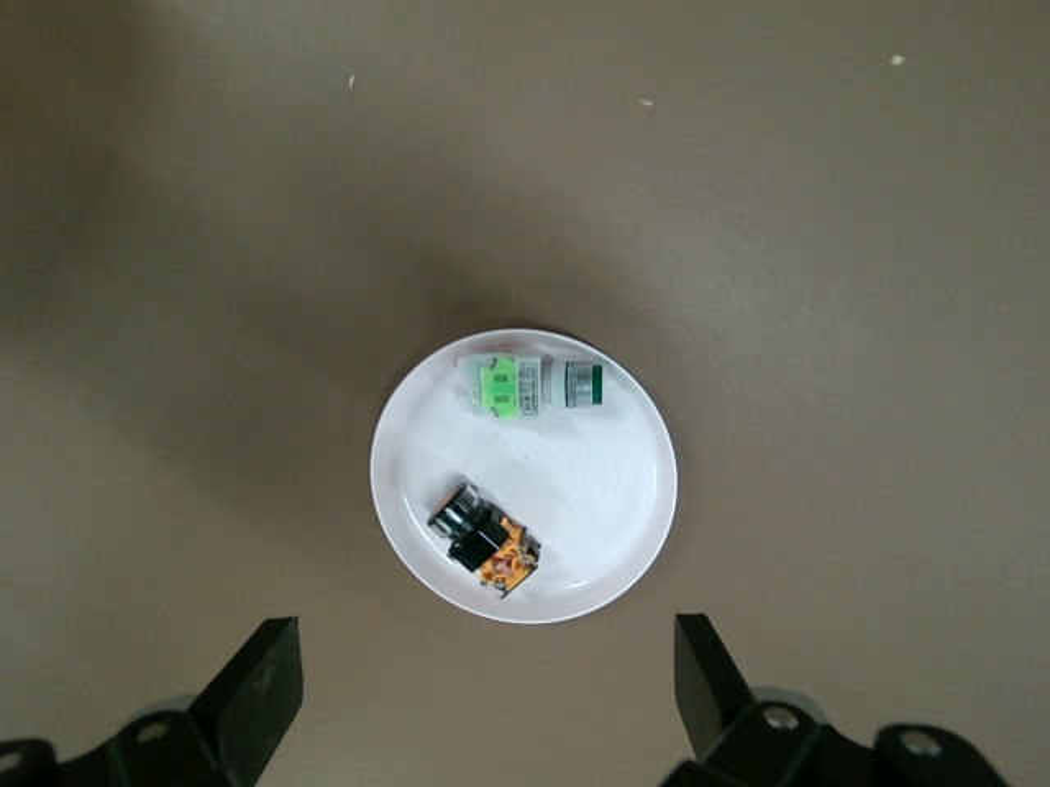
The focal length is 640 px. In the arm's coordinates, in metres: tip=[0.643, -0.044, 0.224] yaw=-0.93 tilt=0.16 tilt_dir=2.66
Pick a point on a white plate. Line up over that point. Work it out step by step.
White plate: at (588, 476)
Spot straight below the gripper: (560, 426)
Error right in the image ≈ 0.017 m
Error up in the image ≈ -0.031 m
Image right, in the arm's axes = (cos(yaw), sin(yaw)) = (cos(-0.93), sin(-0.93)) = (0.598, -0.802)
Image up, in the arm's axes = (-sin(yaw), cos(yaw)) = (0.802, 0.598)
Move = error right * image right + error up * image up = 0.017 * (0.598, -0.802) + (-0.031) * (0.802, 0.598) = (-0.015, -0.032) m
New position = tip + move = (0.643, -0.044) + (-0.015, -0.032) = (0.628, -0.076) m
Distance to move = sqrt((-0.015)^2 + (-0.032)^2) = 0.035 m
Lined up already (within 0.02 m)? 0.035 >= 0.02, so no
